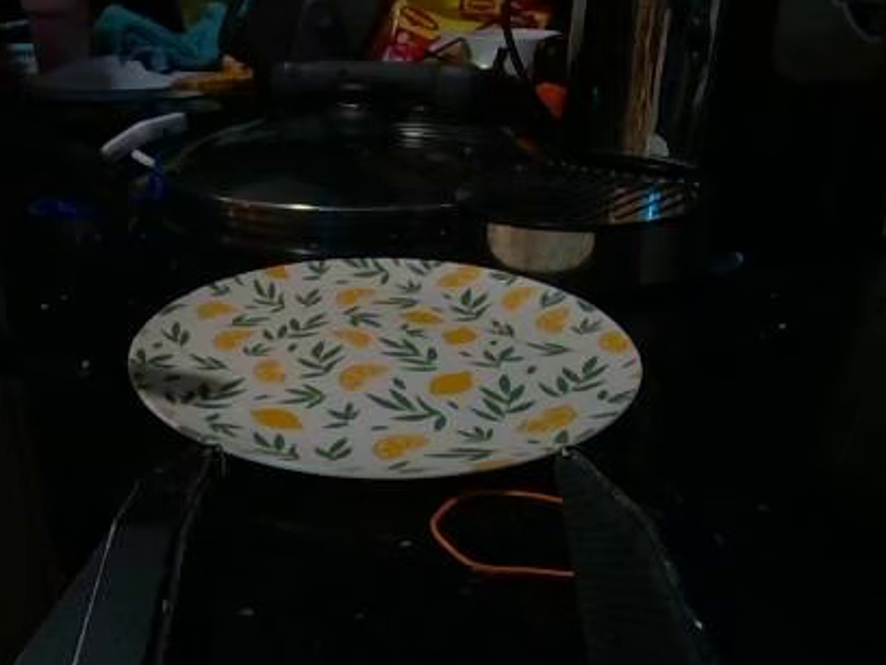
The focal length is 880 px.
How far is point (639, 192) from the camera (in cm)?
42.5
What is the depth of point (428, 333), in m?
0.355
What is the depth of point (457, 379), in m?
0.318
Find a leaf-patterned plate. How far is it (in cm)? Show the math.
Position in the image: (374, 368)
Edges: (131, 368), (641, 368)
Apparent size = 641 - 131 = 510 px
Actual size ≈ 18.1 cm
Depth = focal length × actual size / apparent size = 880 × 18.1 / 510 = 31.2 cm
